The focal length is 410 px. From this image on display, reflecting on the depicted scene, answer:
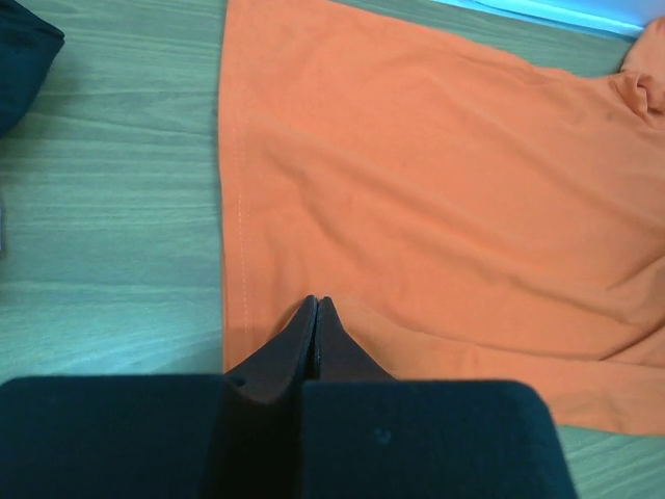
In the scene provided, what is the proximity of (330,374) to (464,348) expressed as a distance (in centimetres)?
22.9

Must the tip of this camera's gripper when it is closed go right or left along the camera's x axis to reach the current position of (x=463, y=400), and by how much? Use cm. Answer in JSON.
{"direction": "right", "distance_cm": 1.6}

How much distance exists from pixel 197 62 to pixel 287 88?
64 millimetres

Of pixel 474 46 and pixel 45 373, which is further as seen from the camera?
pixel 474 46

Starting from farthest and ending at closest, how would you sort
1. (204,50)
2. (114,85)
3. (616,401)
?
1. (616,401)
2. (204,50)
3. (114,85)

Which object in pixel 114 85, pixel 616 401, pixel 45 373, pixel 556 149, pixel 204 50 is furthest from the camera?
pixel 556 149

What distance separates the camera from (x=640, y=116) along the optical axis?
424mm

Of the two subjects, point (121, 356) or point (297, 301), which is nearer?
point (121, 356)

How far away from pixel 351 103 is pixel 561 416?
0.28 m

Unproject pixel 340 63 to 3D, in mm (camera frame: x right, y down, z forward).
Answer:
(4, -151, 321)

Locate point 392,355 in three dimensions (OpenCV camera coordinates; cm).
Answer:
(3.7, 6.5, 26.2)

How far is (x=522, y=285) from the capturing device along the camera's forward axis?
32.0 cm

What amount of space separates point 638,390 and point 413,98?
30.1 centimetres

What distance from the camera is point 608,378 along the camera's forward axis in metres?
0.32

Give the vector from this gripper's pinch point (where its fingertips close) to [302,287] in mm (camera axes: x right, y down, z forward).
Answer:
(-15, 3, 116)

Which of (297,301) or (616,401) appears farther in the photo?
(616,401)

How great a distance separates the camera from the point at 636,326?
0.35m

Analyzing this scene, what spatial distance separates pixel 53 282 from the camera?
8.76 inches

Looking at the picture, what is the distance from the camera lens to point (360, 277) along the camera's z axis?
0.28 metres

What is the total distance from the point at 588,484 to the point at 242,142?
34.8 cm

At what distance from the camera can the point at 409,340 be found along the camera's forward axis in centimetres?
26.7

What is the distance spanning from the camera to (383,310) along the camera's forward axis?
0.28m

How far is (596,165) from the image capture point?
1.256ft

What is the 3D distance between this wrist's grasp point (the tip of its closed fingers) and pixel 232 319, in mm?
114

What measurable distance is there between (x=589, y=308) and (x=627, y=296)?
0.05 m

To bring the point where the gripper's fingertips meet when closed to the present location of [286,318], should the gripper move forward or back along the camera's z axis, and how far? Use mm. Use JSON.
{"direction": "forward", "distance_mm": 108}

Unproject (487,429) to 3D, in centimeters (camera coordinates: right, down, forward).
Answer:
(1.1, 1.3, 3.0)
